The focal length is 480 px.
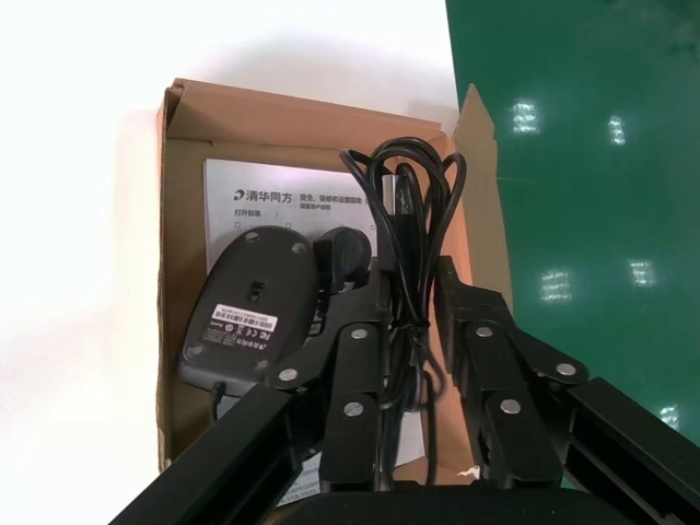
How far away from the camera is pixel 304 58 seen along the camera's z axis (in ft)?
1.11

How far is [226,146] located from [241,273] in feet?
0.28

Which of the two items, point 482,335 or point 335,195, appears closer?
point 482,335

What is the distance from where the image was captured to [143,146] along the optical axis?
27.8cm

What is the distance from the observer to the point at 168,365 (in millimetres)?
264

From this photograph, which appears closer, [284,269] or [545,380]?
[545,380]

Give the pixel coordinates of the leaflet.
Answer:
(257, 197)

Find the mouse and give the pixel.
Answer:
(246, 312)

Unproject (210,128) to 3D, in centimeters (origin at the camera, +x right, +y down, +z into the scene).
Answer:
(-7.9, -7.7, 28.0)

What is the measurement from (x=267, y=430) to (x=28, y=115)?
243mm

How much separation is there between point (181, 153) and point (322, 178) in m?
0.09

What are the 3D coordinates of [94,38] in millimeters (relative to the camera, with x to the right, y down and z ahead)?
(-139, -122, 271)

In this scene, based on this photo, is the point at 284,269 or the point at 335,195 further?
the point at 335,195

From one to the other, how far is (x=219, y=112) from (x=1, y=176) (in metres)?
0.11

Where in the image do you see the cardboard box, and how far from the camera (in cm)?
[178,197], 28.2 cm

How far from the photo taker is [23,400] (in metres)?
0.24

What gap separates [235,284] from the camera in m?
0.26

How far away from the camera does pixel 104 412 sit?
25.3cm

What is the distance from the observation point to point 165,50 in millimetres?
290

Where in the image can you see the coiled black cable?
(399,181)

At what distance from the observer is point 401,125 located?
316mm
